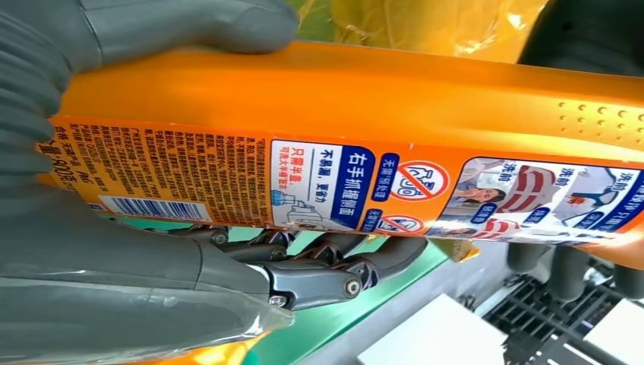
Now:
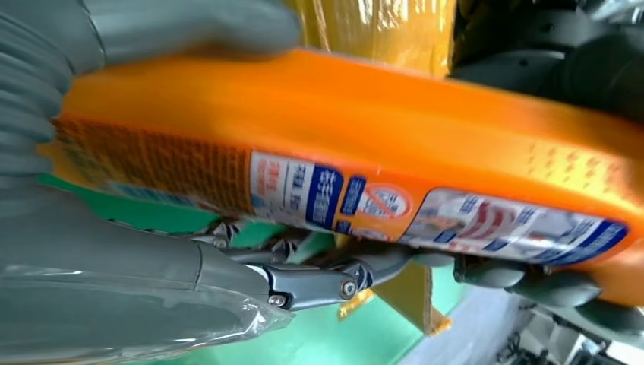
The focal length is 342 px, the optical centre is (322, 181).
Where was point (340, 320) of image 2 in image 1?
hidden
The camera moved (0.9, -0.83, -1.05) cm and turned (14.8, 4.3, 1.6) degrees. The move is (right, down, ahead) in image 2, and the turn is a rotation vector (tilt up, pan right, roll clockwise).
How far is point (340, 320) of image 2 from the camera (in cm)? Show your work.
Match in image 1: hidden, so can't triangulate
Depth: about 39.2 cm
